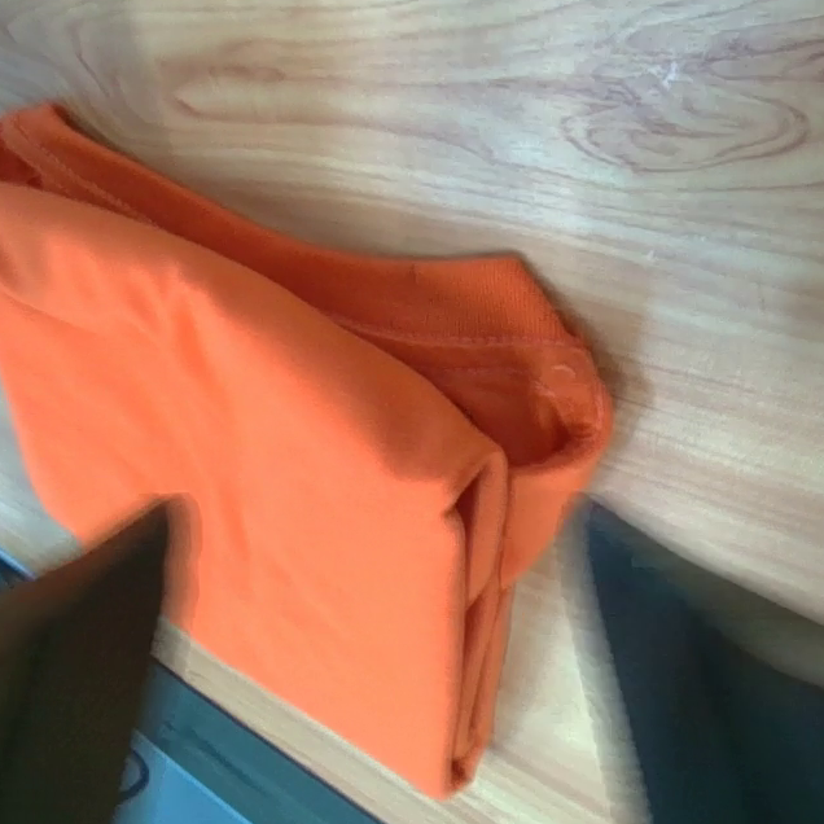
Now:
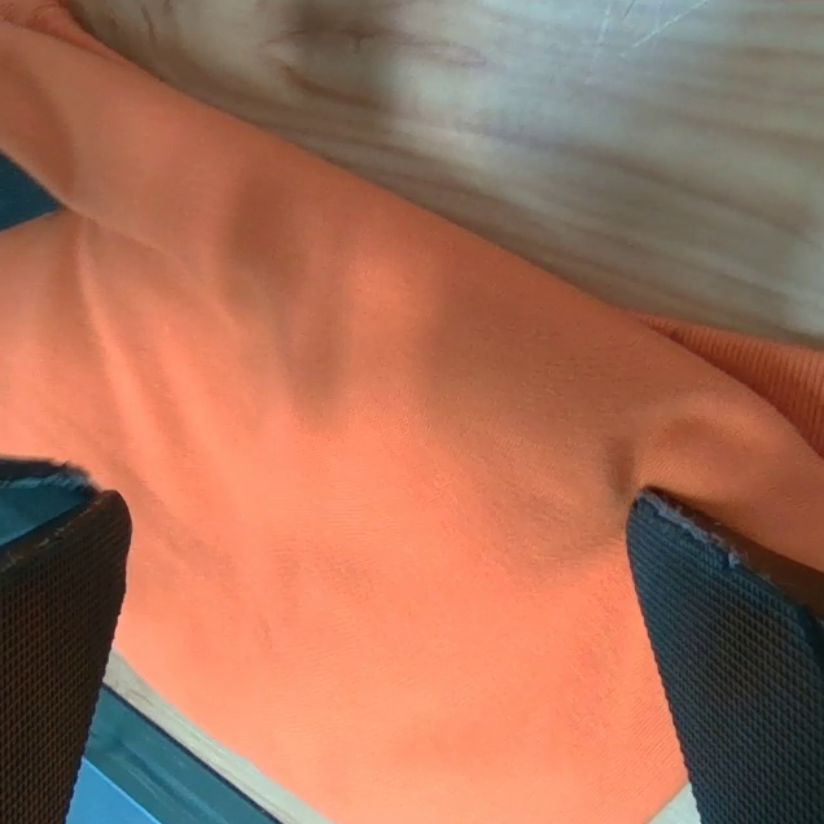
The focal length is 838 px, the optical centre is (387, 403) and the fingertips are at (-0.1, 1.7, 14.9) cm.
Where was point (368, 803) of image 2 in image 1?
[316, 685]
